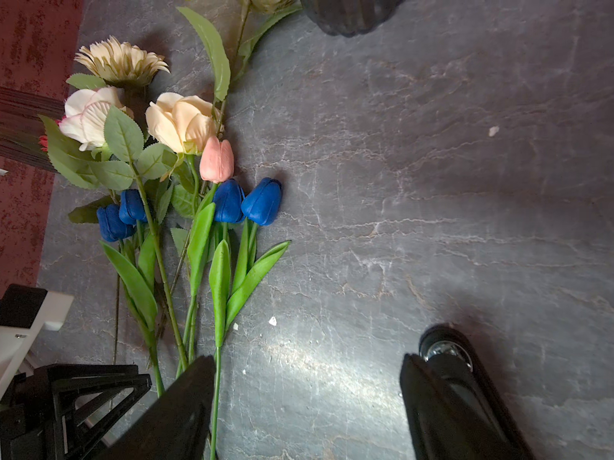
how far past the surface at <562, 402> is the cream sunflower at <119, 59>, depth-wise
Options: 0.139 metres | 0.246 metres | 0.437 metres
0.139 metres

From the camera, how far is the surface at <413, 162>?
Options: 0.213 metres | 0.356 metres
0.213 metres

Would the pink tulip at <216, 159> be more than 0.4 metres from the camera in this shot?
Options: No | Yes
No

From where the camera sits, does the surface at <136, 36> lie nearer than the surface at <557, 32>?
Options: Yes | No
No

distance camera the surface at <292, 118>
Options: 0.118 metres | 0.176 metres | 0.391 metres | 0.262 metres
0.262 metres

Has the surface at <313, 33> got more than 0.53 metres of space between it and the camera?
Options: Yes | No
No

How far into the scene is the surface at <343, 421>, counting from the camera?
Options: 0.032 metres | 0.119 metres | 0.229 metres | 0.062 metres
0.229 metres

